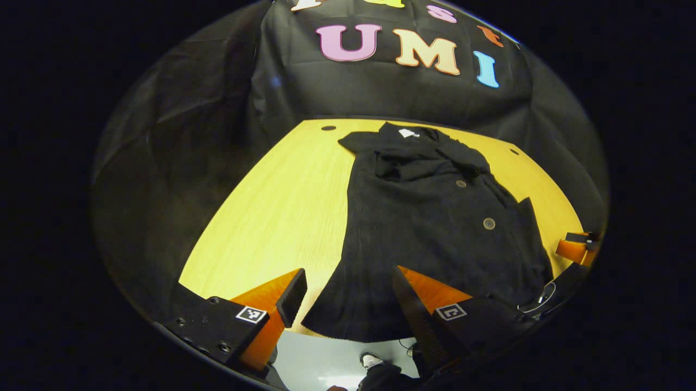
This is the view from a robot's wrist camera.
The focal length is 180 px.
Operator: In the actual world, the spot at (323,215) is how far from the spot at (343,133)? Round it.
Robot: Approx. 15 in.
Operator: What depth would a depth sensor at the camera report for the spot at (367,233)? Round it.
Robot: Approx. 9 in.
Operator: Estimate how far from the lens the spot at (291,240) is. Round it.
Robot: Approx. 8 in.
